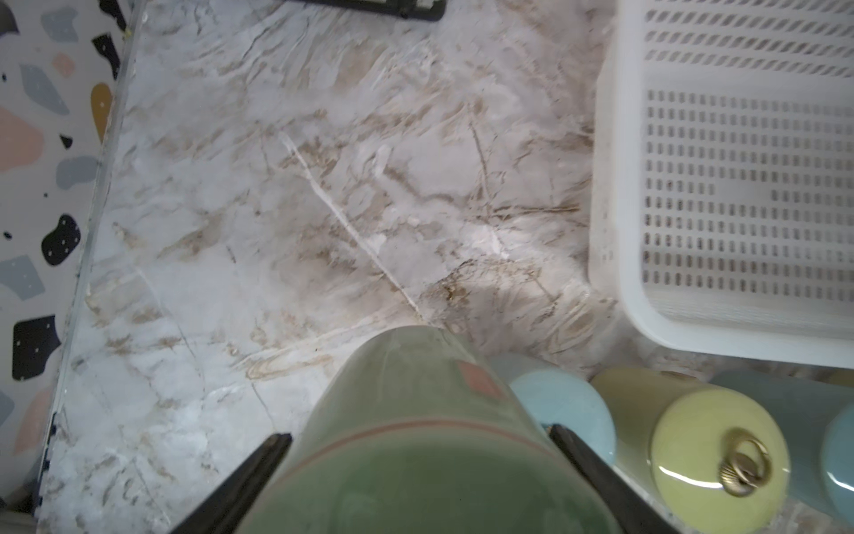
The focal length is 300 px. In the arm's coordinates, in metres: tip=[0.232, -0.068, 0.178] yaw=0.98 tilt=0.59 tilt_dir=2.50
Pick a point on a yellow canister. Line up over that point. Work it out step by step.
Yellow canister: pixel (701, 446)
Going straight down, the gripper lands at: (416, 362)
Error right in the picture ~ 0.159 m
Error up in the picture ~ -0.031 m
Picture right, in the arm's axes = (cos(yaw), sin(yaw)) = (cos(0.98), sin(0.98)) = (0.557, 0.830)
Picture up, in the arm's axes = (-sin(yaw), cos(yaw)) = (-0.830, 0.557)
Move = error right * picture right + error up * picture up = 0.159 * (0.557, 0.830) + (-0.031) * (-0.830, 0.557) = (0.114, 0.115) m
New position = tip + move = (0.232, -0.068) + (0.114, 0.115) = (0.346, 0.047) m
Distance to move = sqrt(0.114**2 + 0.115**2) = 0.162 m
Lined up to begin with (within 0.02 m)? 0.162 >= 0.02, so no
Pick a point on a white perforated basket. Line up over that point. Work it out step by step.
White perforated basket: pixel (722, 221)
Going straight down, the gripper lands at: (416, 362)
Error right in the picture ~ 0.278 m
Error up in the picture ~ 0.115 m
Picture right, in the arm's axes = (cos(yaw), sin(yaw)) = (cos(0.98), sin(0.98)) = (0.557, 0.830)
Picture up, in the arm's axes = (-sin(yaw), cos(yaw)) = (-0.830, 0.557)
Move = error right * picture right + error up * picture up = 0.278 * (0.557, 0.830) + 0.115 * (-0.830, 0.557) = (0.059, 0.295) m
New position = tip + move = (0.232, -0.068) + (0.059, 0.295) = (0.291, 0.227) m
Distance to move = sqrt(0.059**2 + 0.295**2) = 0.301 m
Lined up to begin with (within 0.02 m)? 0.301 >= 0.02, so no
